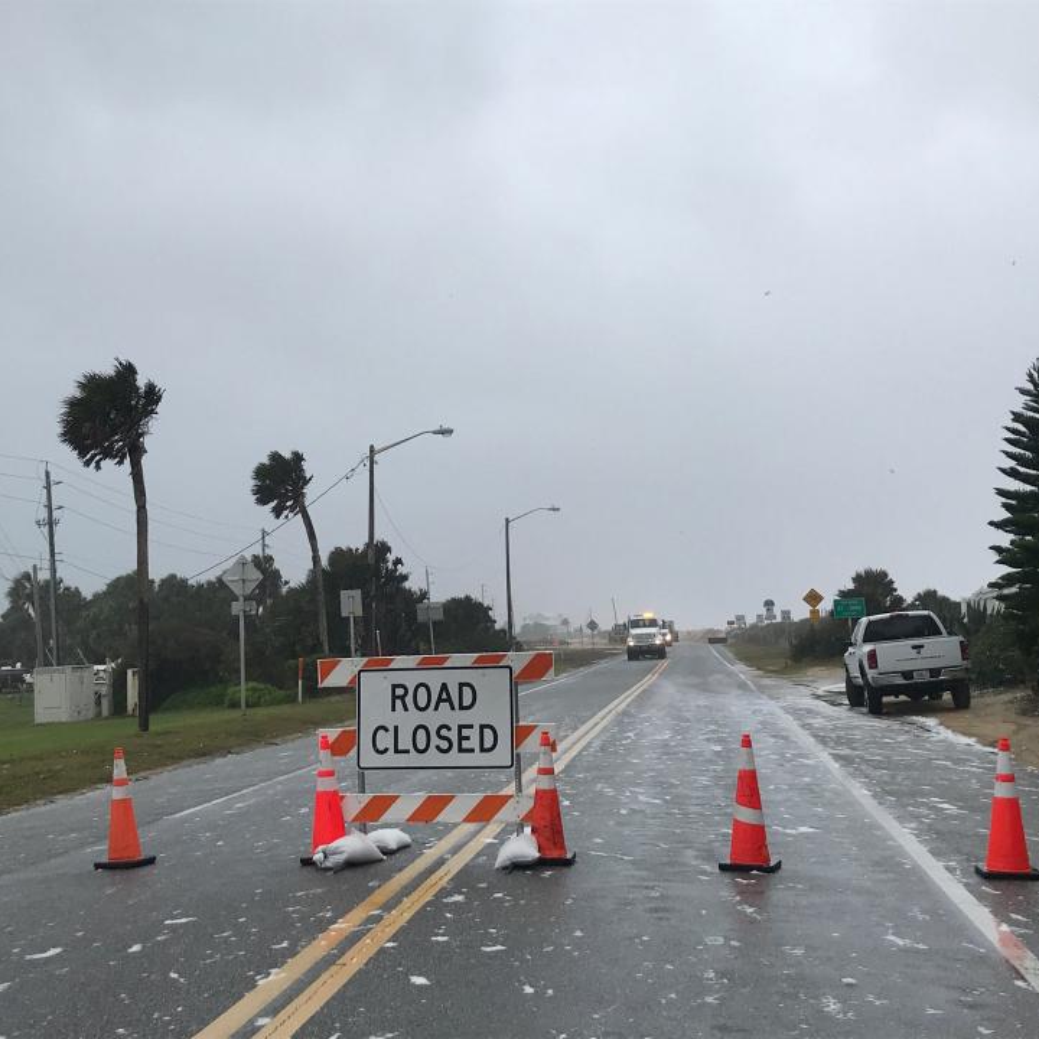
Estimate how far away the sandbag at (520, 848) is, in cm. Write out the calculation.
Opposite edges: (496, 854), (540, 854)
Actual size ≈ 29.5 cm
Size in pixels = 540 − 496 = 44 px
Focal length ≈ 1200 px
Distance = focal length × actual size ÷ size in pixels = 1200 × 29.5 ÷ 44 = 804.5 cm
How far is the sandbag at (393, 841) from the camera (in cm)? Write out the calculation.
Opposite edges: (370, 839), (412, 839)
Actual size ≈ 31.9 cm
Size in pixels = 412 − 370 = 42 px
Distance = focal length × actual size ÷ size in pixels = 1200 × 31.9 ÷ 42 = 911.4 cm
